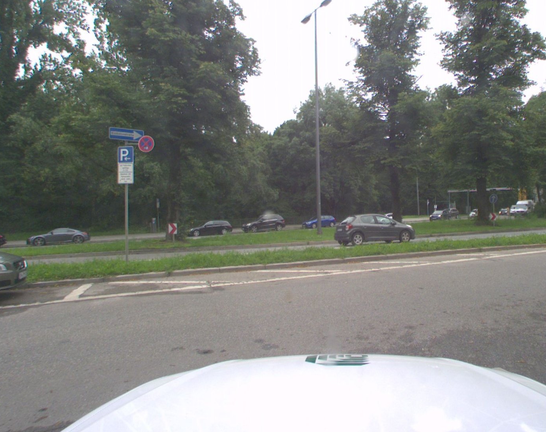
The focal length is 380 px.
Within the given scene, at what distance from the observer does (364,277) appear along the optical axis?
839 cm

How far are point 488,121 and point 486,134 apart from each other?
3.16ft

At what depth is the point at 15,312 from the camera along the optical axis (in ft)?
22.3

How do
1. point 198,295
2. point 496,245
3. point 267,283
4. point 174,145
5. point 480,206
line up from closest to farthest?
point 198,295 < point 267,283 < point 496,245 < point 174,145 < point 480,206

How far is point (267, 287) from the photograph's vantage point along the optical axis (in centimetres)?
773

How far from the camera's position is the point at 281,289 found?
764cm

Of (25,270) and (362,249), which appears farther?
(362,249)

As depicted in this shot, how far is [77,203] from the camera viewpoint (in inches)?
1769

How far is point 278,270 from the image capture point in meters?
9.72

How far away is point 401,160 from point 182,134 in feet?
49.0

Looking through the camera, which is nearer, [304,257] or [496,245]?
[304,257]

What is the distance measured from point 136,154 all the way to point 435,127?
27.4 m

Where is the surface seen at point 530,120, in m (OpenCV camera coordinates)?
(19.18, -6.97, 25.70)

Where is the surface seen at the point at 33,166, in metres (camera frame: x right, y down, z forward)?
(-23.38, -4.93, 42.45)

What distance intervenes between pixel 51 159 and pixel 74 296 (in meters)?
35.4

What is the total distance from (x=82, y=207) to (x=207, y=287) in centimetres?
5169

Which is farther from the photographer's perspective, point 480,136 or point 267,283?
point 480,136

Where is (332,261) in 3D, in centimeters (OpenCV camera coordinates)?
(177, 127, 1084)

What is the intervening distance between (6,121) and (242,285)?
146ft

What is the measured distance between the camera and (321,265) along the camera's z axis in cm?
1056

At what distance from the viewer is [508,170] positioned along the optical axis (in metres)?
25.0

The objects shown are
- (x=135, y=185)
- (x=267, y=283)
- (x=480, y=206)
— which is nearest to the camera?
(x=267, y=283)

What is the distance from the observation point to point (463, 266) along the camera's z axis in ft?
30.5
